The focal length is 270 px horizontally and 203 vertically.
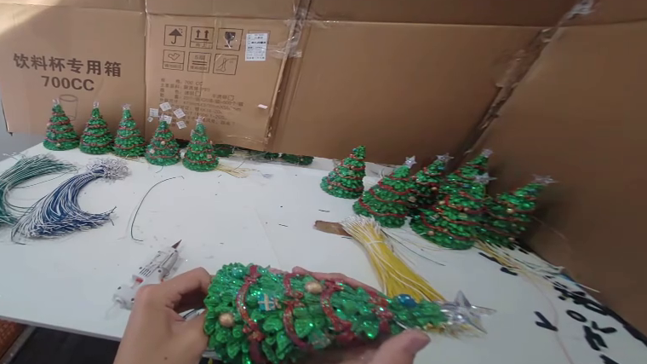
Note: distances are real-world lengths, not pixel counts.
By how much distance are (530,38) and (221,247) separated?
0.829 m

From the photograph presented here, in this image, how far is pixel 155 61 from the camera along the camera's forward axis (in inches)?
22.30

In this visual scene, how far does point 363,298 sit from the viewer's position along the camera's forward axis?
0.262 metres

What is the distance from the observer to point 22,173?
412mm

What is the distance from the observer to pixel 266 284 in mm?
263

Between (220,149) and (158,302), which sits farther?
(220,149)

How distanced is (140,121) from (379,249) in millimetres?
712

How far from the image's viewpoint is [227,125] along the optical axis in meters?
0.708

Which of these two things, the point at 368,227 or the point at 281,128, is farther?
the point at 281,128

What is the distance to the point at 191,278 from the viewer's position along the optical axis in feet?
0.843

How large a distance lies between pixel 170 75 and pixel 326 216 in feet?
1.996

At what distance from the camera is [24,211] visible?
362 mm

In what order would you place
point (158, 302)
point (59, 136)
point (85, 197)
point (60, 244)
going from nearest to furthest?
point (158, 302) < point (60, 244) < point (85, 197) < point (59, 136)

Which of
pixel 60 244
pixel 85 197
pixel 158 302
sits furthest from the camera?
pixel 85 197

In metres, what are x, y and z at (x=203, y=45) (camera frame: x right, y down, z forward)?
(-0.271, -0.446, 0.564)

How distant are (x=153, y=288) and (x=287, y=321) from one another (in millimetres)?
117

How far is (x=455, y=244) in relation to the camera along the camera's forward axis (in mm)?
709

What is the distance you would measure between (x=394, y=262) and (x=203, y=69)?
66.6 centimetres

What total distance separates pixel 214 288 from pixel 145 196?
387mm

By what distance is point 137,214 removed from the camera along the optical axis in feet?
1.519

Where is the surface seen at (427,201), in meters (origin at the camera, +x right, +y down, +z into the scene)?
(0.208, 0.047, 0.768)

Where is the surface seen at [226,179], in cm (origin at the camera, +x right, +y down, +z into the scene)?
(-23.8, -0.1, 68.1)

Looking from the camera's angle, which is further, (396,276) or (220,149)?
(220,149)
